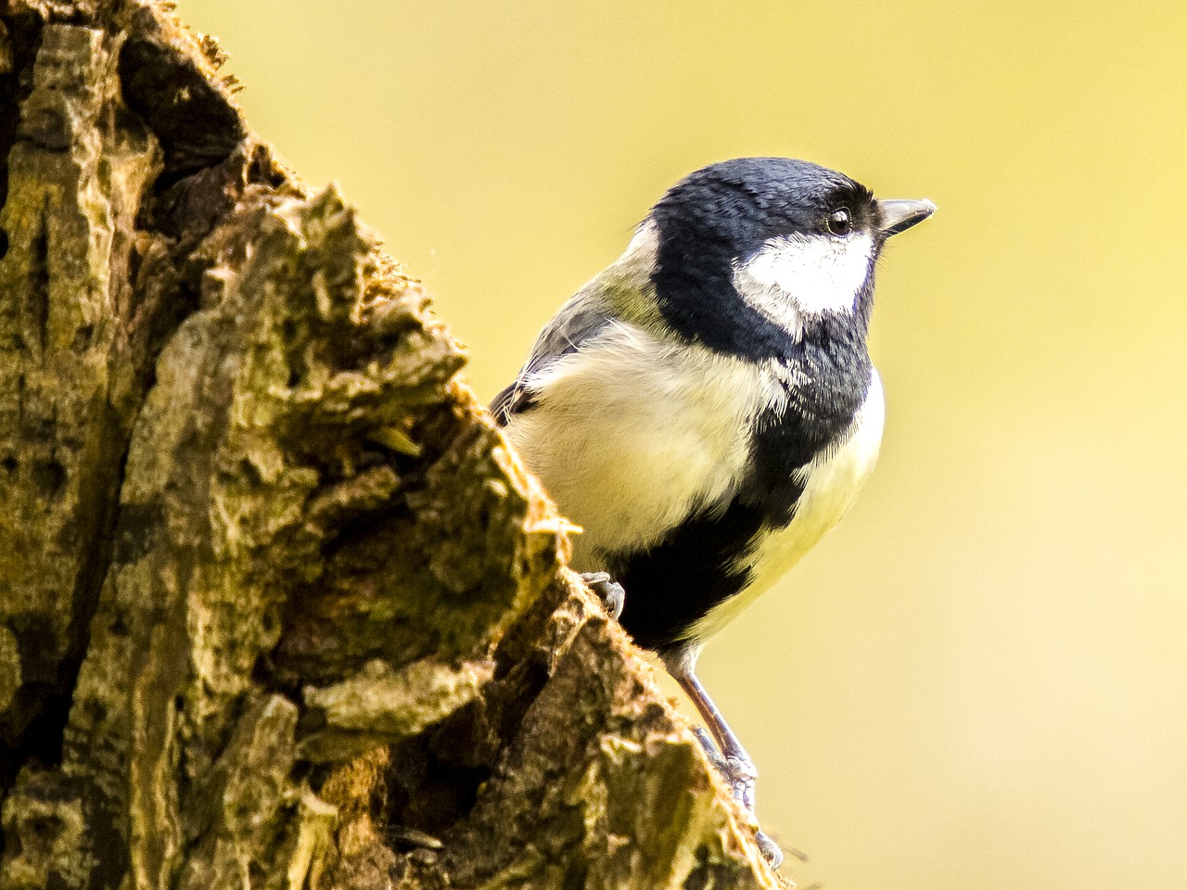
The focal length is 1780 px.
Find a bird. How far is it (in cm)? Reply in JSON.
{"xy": [713, 403], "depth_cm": 19.7}
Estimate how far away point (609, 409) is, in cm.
19.9
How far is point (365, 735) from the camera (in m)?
0.150
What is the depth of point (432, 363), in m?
0.147
